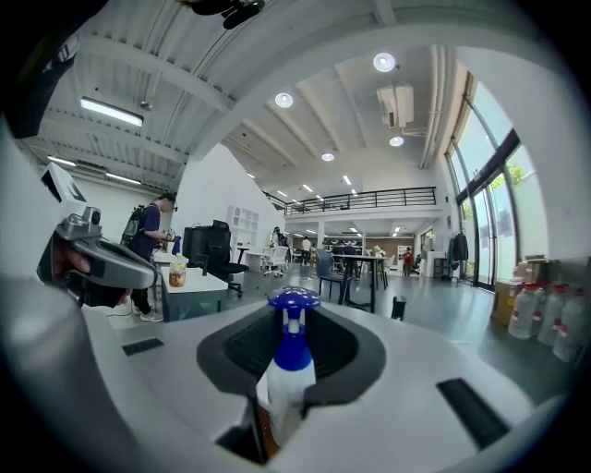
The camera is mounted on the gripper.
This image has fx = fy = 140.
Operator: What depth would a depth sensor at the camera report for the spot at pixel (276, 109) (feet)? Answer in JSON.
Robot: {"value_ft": 14.4}
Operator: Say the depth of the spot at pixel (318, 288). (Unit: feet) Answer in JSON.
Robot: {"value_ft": 9.1}
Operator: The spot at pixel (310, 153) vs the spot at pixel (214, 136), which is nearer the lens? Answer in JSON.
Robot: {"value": "spot at pixel (214, 136)"}
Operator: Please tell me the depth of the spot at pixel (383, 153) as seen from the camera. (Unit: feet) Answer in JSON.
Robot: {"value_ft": 17.9}
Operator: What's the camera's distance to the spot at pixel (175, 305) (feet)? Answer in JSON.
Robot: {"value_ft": 2.0}
